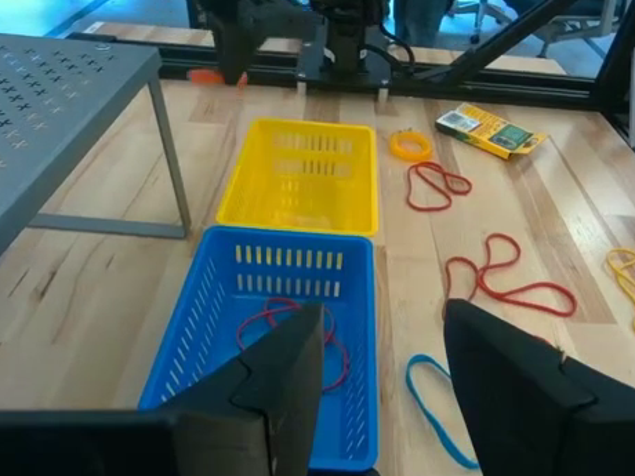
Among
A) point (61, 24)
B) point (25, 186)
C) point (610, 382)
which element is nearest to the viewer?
point (610, 382)

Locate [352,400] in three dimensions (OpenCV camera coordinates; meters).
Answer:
(0.020, 0.093, 0.253)

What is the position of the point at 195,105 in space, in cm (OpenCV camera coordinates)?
(-14.8, -16.2, 55.8)

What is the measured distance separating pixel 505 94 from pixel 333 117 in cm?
24.4

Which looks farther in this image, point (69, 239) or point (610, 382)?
point (69, 239)

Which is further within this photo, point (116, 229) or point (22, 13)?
point (22, 13)

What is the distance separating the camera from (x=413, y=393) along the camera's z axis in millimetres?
282

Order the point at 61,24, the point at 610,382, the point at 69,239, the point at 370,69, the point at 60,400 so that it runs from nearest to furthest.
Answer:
the point at 610,382 < the point at 60,400 < the point at 69,239 < the point at 370,69 < the point at 61,24

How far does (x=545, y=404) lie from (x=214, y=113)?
1.753 feet

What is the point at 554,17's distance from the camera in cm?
51.6

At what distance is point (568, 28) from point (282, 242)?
8.493 feet

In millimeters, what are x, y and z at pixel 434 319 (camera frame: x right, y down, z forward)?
(87, 61, 327)

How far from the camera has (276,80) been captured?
601 millimetres

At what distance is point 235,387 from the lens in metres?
0.064

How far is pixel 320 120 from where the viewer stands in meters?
0.542

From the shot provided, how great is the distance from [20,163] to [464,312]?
0.614 feet

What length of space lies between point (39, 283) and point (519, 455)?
36.3 centimetres

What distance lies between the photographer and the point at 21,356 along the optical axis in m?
0.298

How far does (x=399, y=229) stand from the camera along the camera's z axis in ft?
1.314

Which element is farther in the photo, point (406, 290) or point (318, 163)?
point (318, 163)

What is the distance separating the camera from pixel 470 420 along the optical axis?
88 millimetres

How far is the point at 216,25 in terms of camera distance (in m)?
0.396

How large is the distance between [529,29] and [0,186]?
567 mm
